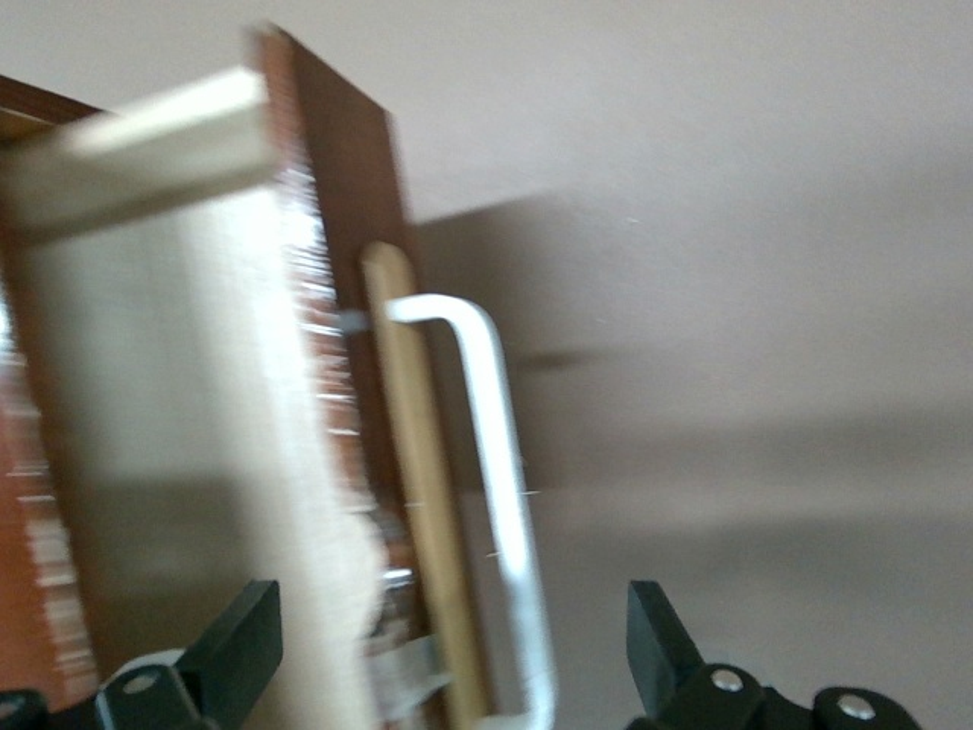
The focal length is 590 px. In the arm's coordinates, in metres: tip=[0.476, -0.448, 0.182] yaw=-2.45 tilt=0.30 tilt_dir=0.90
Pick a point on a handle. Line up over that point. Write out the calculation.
Handle: at (508, 517)
Going straight down, the gripper lands at: (504, 521)
Offset right in the image ≈ 0.001 m
Offset up in the image ≈ 0.002 m
Image right, in the arm's axes = (cos(yaw), sin(yaw)) = (cos(-2.45), sin(-2.45)) = (-0.770, -0.638)
Image up, in the arm's axes = (-sin(yaw), cos(yaw)) = (0.638, -0.770)
Move = offset right × image right + offset up × image up = 0.001 × (-0.770, -0.638) + 0.002 × (0.638, -0.770) = (0.001, -0.002) m
New position = tip + move = (0.476, -0.448) + (0.001, -0.002) = (0.477, -0.450) m
Distance to move = √(0.001² + (-0.002)²) = 0.002 m
Lined up already (within 0.02 m)? 0.002 < 0.02, so yes
